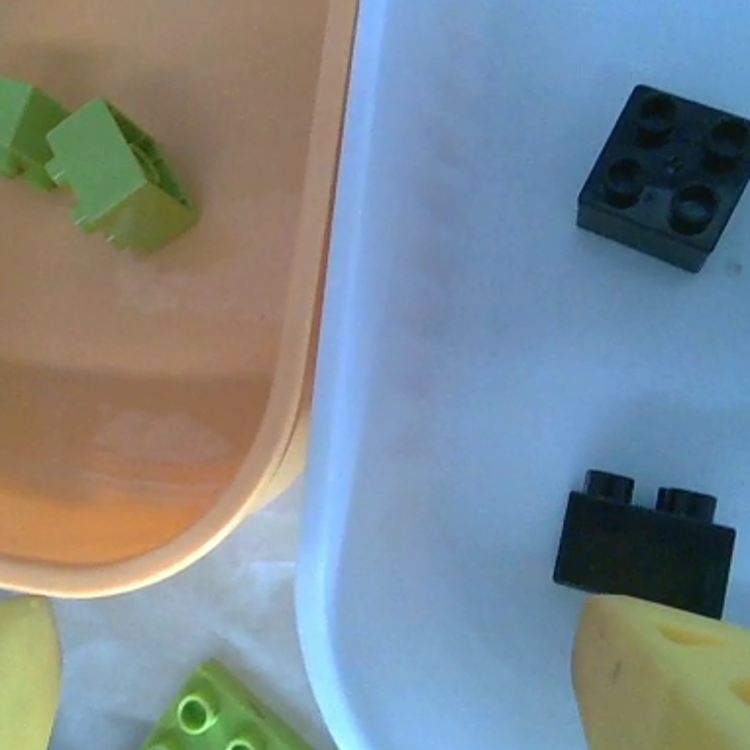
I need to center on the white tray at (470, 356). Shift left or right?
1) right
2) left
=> 1)
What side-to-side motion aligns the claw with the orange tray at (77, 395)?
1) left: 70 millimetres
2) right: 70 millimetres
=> 1)
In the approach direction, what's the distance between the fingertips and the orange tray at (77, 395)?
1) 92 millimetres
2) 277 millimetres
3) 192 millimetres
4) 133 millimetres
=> 4)
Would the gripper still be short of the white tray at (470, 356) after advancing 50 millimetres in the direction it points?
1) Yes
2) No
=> 1)
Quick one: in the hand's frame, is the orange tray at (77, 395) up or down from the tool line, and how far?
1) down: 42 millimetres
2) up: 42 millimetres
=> 1)
